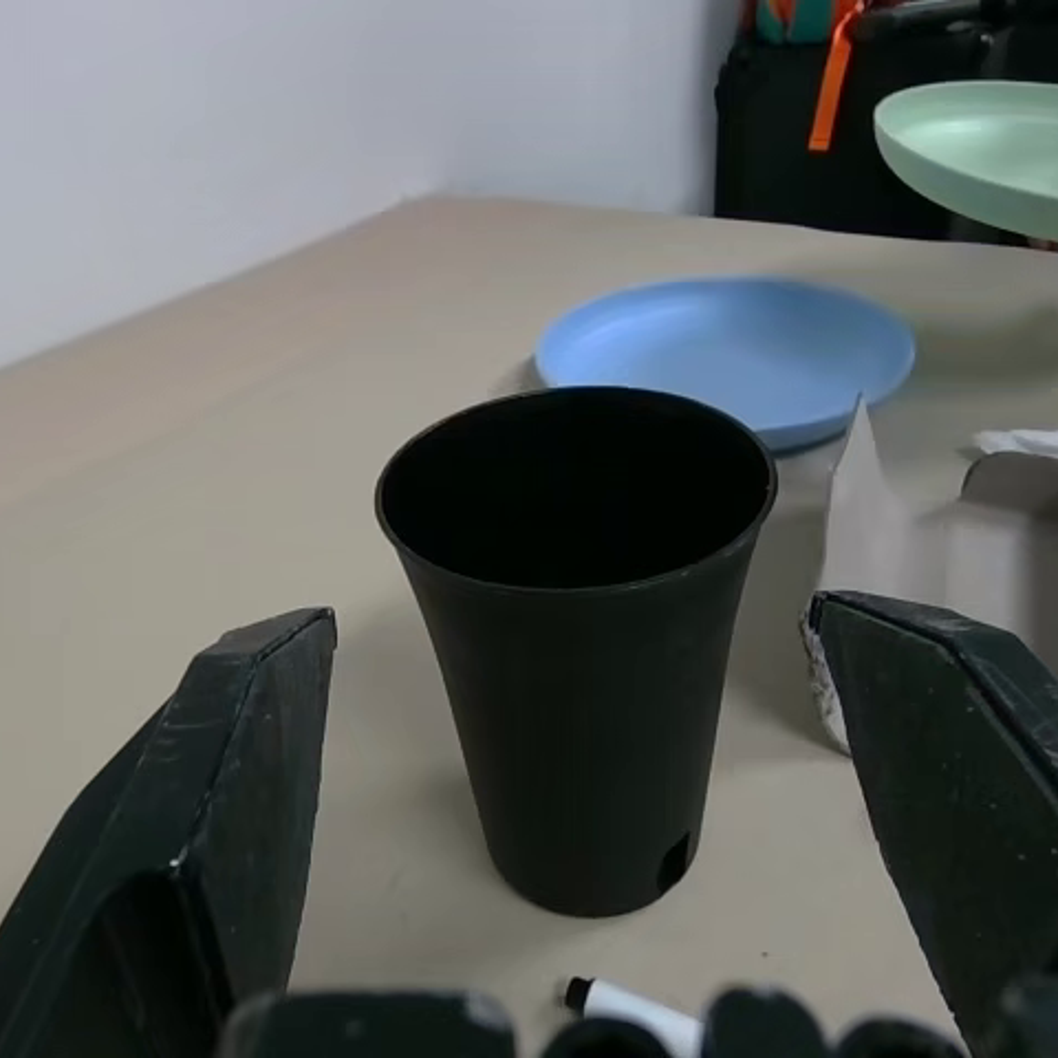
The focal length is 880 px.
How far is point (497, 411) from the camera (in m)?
0.208
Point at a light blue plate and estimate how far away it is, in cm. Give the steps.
Pixel: (783, 353)
Endpoints: (585, 306), (890, 394)
Size in the image = √((890 - 585)² + (394 - 306)²) = 317 px
Actual size ≈ 17.0 cm
Distance = focal length × actual size / size in the image = 880 × 17.0 / 317 = 47.2 cm
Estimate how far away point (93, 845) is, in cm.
6.2
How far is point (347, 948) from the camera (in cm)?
20.7
